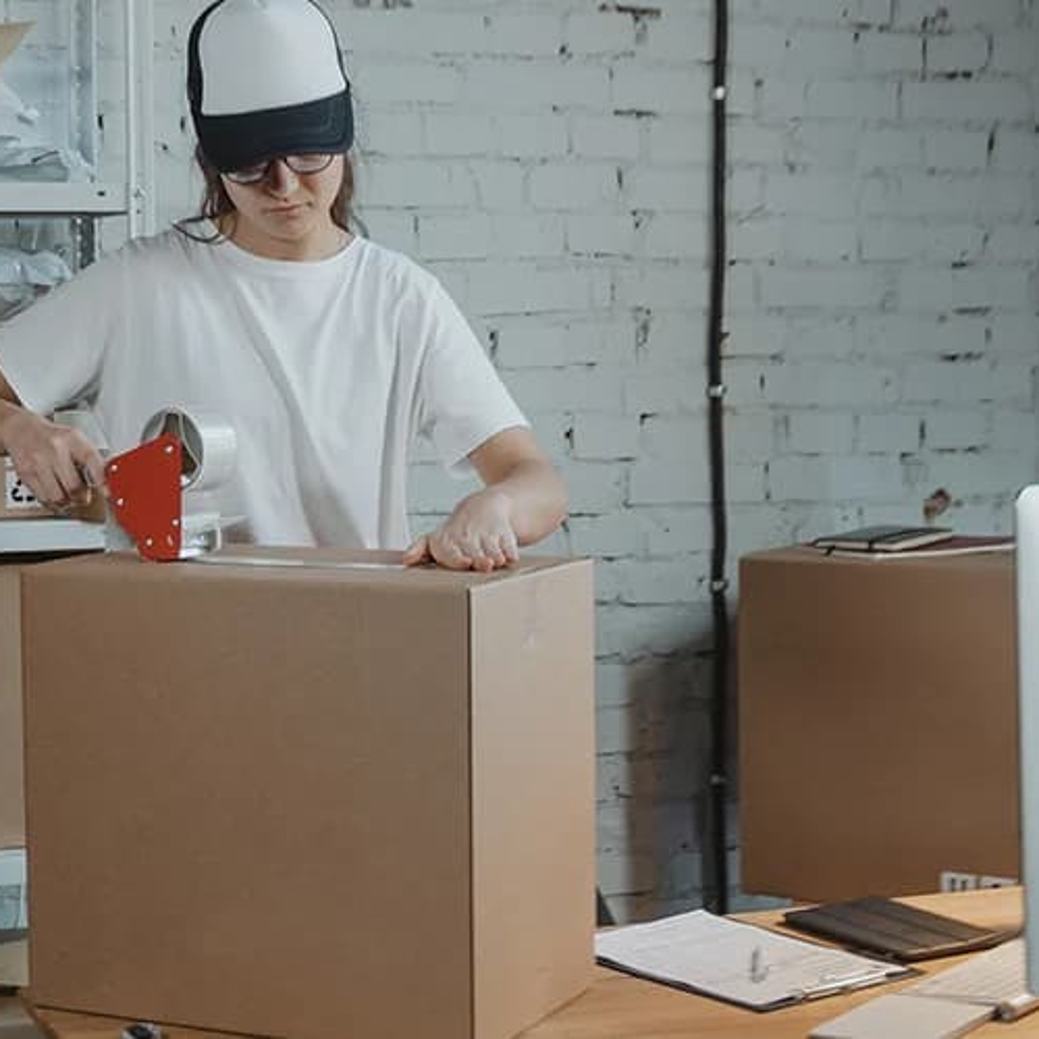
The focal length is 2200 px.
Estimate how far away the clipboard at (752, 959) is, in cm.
185.8
